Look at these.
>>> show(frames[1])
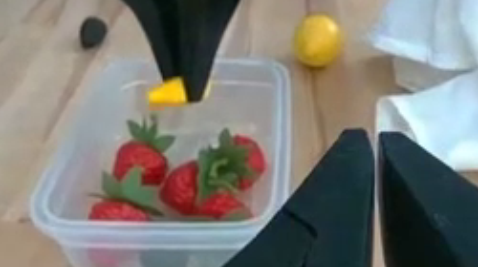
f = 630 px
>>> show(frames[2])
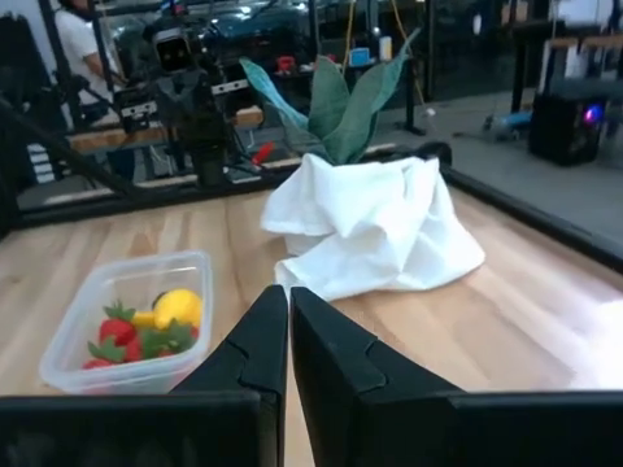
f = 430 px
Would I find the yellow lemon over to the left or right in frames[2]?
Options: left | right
left

